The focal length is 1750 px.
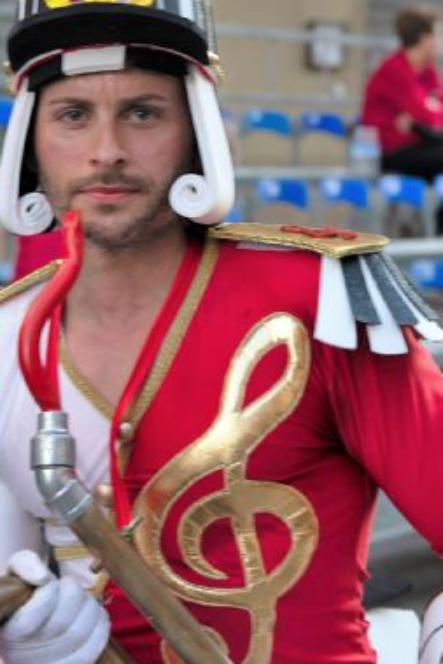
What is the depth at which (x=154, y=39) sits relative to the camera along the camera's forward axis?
1986mm

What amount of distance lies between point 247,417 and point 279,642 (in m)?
0.26

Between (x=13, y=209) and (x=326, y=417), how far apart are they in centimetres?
46

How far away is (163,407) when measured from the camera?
2016mm

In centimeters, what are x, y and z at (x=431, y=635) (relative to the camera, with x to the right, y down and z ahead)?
(23, 34, 197)

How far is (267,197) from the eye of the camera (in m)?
9.15

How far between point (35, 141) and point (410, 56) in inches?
303

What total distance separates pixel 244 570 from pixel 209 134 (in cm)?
50

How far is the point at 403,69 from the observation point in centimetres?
959

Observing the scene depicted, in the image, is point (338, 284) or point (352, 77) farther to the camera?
point (352, 77)

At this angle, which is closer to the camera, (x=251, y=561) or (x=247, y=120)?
(x=251, y=561)

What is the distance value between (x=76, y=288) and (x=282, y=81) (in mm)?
11677

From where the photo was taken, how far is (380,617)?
2.35 meters

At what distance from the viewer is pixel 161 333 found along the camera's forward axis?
2.04 metres

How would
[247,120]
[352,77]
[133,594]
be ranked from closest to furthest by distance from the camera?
1. [133,594]
2. [247,120]
3. [352,77]

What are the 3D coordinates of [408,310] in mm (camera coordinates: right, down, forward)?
(213, -24, 2001)

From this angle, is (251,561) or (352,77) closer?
(251,561)

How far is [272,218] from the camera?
39.2ft

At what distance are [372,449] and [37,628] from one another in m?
0.47

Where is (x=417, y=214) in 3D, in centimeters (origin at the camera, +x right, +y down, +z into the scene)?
(116, -70, 1041)

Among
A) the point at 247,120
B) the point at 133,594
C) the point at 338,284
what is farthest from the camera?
the point at 247,120

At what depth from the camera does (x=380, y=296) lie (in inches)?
79.0

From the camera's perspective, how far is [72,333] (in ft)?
6.90
